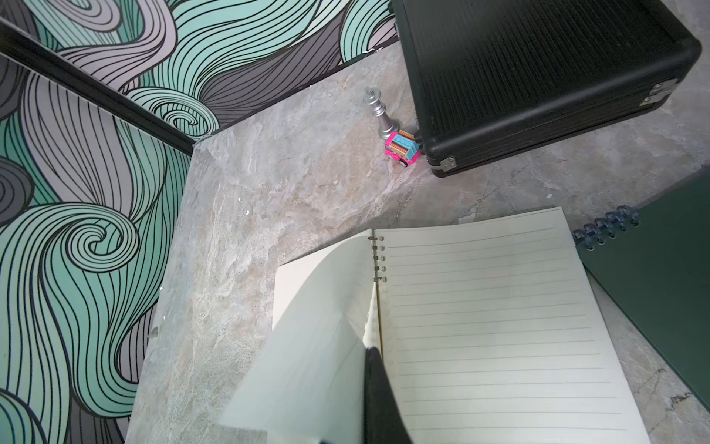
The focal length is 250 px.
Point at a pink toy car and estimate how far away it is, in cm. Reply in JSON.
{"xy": [403, 148], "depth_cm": 29.9}
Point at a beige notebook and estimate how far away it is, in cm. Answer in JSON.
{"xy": [486, 329], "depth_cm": 23.2}
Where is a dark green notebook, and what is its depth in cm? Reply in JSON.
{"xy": [649, 265], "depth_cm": 20.0}
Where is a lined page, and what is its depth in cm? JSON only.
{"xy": [501, 363], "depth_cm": 21.8}
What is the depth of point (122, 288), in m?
0.473
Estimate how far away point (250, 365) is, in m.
0.330
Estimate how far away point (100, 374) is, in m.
0.423
